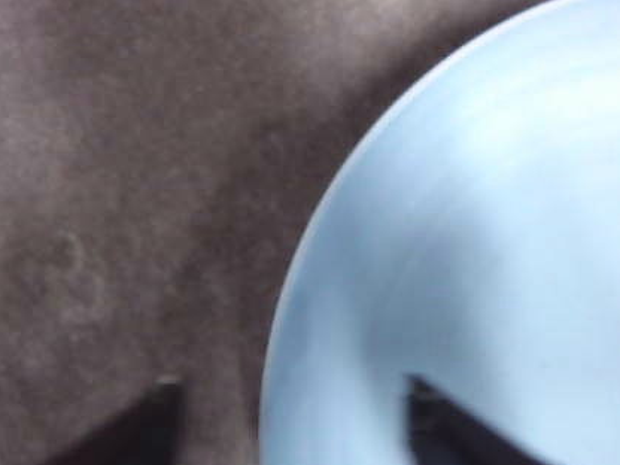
Input: Lateral shift needed to align the end effector with the plate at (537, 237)? Reply in plain English.
Output: The lateral shift required before the jaws line up with the plate is 0.059 m right.
Input: How far is the plate beyond where the jaws currently end, along the gripper axis? Reply in plain English.
Output: In the pointing direction, the distance still to close between the jaws and the plate is 0.042 m.
Input: Up or down relative to the camera picture to get the arm pointing at the plate? Reply in plain English.
Output: To line up on the plate, the camera view shows the gripper should go up.
